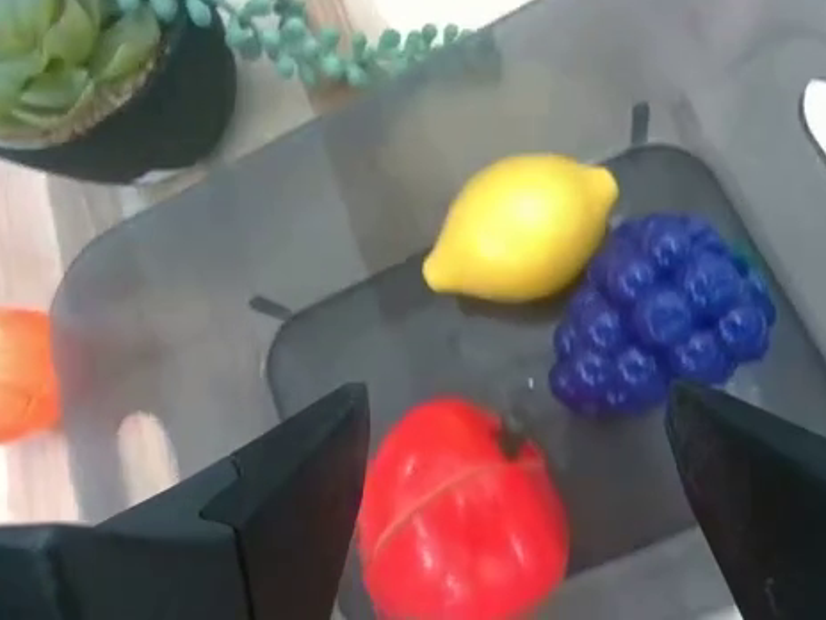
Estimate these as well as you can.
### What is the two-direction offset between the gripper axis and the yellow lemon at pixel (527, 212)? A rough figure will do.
Right by 7 mm, up by 22 mm

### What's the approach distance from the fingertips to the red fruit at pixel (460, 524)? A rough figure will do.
Approx. 14 mm

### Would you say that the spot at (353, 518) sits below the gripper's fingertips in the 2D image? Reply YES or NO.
YES

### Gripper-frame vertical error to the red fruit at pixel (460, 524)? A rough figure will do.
Down by 41 mm

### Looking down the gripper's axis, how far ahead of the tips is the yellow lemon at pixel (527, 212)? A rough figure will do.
Approx. 65 mm

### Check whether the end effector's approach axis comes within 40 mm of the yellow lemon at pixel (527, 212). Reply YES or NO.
YES

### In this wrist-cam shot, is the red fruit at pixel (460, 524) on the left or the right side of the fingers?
Left

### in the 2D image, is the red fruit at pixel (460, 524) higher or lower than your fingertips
Lower

